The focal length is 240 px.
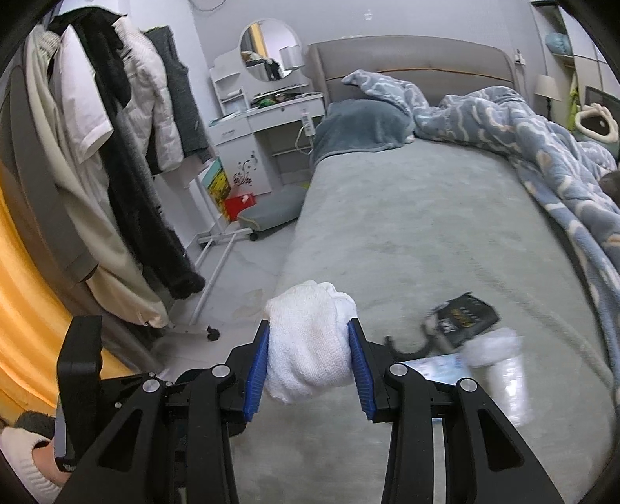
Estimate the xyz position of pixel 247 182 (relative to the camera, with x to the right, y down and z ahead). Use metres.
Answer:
(-0.441, -0.498, 1.626)

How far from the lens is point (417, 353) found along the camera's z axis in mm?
192

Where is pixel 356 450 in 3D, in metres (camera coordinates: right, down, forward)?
(0.039, 0.162, 0.146)

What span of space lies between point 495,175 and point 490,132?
21.3 cm

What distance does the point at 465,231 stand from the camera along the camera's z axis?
331mm

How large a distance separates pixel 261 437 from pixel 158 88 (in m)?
1.026

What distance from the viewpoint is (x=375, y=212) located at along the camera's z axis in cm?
43.1

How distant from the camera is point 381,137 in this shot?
80.4cm

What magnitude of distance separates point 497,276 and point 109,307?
2.905 feet

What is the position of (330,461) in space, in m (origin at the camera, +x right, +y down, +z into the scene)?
(0.017, 0.171, 0.142)

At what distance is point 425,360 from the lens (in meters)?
0.184

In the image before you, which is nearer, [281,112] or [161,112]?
[161,112]

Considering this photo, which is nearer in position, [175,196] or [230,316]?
[230,316]

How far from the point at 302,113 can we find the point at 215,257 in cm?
100.7

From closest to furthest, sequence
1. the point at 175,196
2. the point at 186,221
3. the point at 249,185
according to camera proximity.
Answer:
the point at 175,196
the point at 186,221
the point at 249,185

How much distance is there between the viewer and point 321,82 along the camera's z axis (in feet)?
4.185

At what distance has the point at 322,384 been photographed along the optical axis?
94 millimetres

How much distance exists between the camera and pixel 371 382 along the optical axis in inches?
2.74

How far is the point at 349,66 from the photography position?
46.81 inches

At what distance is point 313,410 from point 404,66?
68.74 inches

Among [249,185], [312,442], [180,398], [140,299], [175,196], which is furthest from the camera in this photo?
[249,185]

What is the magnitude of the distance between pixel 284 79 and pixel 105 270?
1.636 meters

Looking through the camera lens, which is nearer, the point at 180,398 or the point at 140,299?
the point at 180,398
